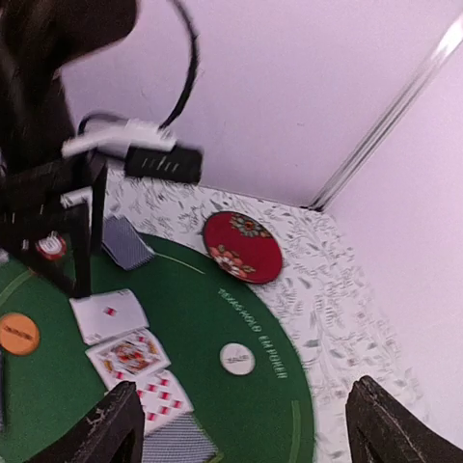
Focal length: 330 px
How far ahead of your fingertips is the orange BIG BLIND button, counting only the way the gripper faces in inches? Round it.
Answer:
about 6 inches
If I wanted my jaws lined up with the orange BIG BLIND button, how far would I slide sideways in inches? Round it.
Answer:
10 inches to the left
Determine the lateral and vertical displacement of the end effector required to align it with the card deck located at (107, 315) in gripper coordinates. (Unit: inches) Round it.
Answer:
6 inches to the left and 6 inches down
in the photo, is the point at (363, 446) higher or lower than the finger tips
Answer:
lower
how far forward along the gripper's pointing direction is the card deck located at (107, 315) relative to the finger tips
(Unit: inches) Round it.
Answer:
about 9 inches
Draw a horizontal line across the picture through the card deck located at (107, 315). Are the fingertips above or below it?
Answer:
below
